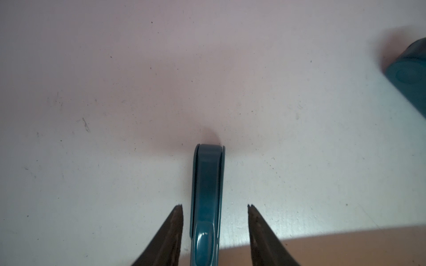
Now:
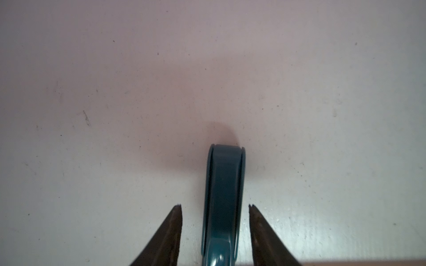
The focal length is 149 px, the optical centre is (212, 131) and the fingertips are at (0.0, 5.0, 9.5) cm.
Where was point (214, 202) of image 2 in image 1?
[199, 191]
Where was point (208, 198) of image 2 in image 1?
[195, 189]
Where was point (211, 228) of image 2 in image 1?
[197, 213]
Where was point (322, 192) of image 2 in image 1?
[290, 181]
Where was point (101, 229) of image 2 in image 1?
[99, 226]
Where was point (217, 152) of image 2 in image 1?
[202, 151]
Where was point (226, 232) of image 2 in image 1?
[210, 215]
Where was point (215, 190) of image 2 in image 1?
[200, 181]
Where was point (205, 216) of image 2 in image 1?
[193, 204]
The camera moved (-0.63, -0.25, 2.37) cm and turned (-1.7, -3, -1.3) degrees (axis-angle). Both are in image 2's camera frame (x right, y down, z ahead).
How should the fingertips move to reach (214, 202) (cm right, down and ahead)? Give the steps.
In image 1: (199, 191)
Lens distortion: small
With the camera's turn undone = (199, 191) rotated by (1.7, 3, 1.3) degrees = (206, 186)
Disparity in y = 186 - 202 = -16 px
Pixels from centre = 186 - 131 = 55 px
Depth = (focal length · move down - pixels from centre · move ahead) / disparity = (149 · (-0.25) - 55 · 2.37) / (-16) = (-37.25 - 130.35) / (-16) = -167.6 / (-16) = 10.5 cm
Right of the camera ≈ 0.1 cm
Down from the camera ≈ 4.7 cm
Offset = (right, down, depth) - fingertips = (0.1, 4.7, 10.5) - (0.0, 5.0, 9.5) = (0.1, -0.3, 1.0) cm
Between the fingers? maybe
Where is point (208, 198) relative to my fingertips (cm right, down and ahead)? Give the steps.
In image 1: (195, 189)
Lens distortion: small
With the camera's turn undone = (195, 189) rotated by (1.7, 3, 1.3) degrees = (202, 183)
Disparity in y = 183 - 198 = -15 px
Pixels from centre = 183 - 131 = 52 px
Depth = (focal length · move down - pixels from centre · move ahead) / disparity = (149 · (-0.25) - 52 · 2.37) / (-15) = (-37.25 - 123.24) / (-15) = -160.49 / (-15) = 10.7 cm
Right of the camera ≈ -0.3 cm
Down from the camera ≈ 4.6 cm
Offset = (right, down, depth) - fingertips = (-0.3, 4.6, 10.7) - (0.0, 5.0, 9.5) = (-0.3, -0.4, 1.2) cm
Between the fingers? maybe
